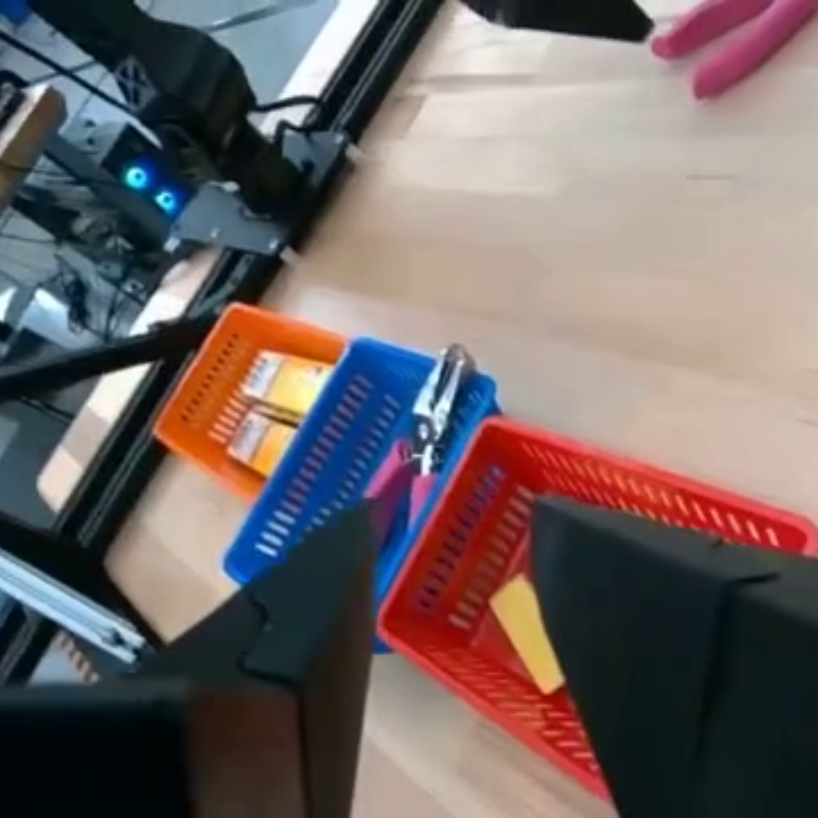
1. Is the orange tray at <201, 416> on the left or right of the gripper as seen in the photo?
left
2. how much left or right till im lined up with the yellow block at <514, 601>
4.6 cm to the right
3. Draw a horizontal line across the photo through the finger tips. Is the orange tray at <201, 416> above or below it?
above
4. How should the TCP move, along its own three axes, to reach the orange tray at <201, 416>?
14.8 cm to the left, 13.9 cm down and 39.8 cm forward
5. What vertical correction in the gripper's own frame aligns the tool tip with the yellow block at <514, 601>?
14.9 cm down
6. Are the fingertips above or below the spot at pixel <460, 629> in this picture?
above
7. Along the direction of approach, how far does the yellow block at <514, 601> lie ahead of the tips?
19.3 cm
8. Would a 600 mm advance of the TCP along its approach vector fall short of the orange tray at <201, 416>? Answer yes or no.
no
